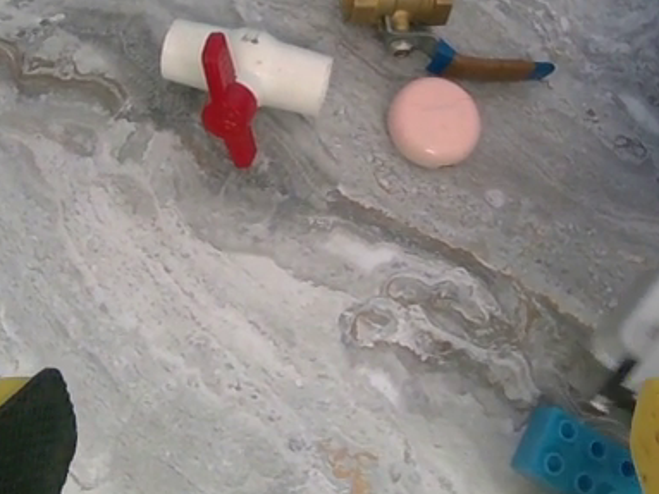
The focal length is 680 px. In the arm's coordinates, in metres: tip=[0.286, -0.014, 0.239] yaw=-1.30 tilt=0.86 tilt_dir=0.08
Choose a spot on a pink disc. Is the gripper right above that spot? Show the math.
Pink disc: at (434, 121)
Going straight down, the gripper lands at: (238, 435)
Gap right in the picture ≈ 0.090 m
Gap up in the picture ≈ 0.151 m
Picture right, in the arm's axes = (cos(yaw), sin(yaw)) = (cos(-1.30), sin(-1.30)) = (0.267, -0.964)
Picture up, in the arm's axes = (-sin(yaw), cos(yaw)) = (0.964, 0.267)
Move = gap right × picture right + gap up × picture up = 0.090 × (0.267, -0.964) + 0.151 × (0.964, 0.267) = (0.170, -0.046) m
New position = tip + move = (0.286, -0.014) + (0.170, -0.046) = (0.456, -0.060) m
Length of the move = √(0.170² + (-0.046)²) = 0.176 m
Lined up (within 0.02 m)? 0.176 ≥ 0.02, so no
